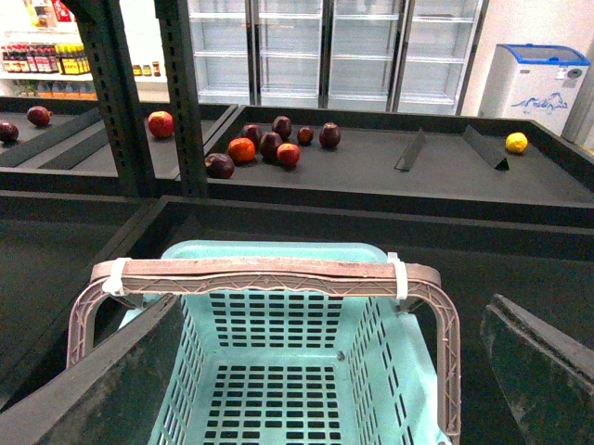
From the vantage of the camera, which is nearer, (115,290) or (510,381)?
(510,381)

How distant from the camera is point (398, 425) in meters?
0.35

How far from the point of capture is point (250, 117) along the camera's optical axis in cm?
155.3

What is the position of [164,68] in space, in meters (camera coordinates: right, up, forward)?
(-0.249, 0.300, 0.696)

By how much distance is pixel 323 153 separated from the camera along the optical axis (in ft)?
4.36

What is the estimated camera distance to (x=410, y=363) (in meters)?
0.34

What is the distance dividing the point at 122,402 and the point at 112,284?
22.0 centimetres

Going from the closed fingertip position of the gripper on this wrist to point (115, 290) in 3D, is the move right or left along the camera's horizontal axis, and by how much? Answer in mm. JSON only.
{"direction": "left", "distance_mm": 141}

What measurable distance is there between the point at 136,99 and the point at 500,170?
1.11m

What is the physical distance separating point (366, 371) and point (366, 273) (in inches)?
9.63

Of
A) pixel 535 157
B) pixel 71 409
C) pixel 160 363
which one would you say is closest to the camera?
pixel 71 409

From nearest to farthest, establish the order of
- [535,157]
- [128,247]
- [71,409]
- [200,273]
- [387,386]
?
[71,409] → [200,273] → [387,386] → [128,247] → [535,157]

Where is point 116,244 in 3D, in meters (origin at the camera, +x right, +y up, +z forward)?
(-0.341, -0.034, 0.698)

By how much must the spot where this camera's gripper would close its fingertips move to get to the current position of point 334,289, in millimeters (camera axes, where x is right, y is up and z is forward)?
(19, -24, 166)

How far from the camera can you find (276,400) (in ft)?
1.64

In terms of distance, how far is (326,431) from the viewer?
46.8 cm

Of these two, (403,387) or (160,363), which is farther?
(403,387)

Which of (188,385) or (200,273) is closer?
(200,273)

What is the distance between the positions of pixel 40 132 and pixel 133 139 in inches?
35.52

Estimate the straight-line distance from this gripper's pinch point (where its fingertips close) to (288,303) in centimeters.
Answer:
41.9

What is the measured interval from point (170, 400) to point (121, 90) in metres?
0.63

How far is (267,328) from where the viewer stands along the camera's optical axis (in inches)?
21.17

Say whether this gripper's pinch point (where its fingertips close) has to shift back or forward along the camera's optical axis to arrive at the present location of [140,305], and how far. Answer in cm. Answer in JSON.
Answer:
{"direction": "forward", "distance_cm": 20.5}

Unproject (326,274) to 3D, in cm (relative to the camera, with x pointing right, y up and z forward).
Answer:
(2.2, -3.5, 27.0)

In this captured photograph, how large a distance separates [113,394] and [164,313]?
25 mm

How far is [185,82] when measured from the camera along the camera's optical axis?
0.71 m

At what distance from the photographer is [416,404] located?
0.32 m
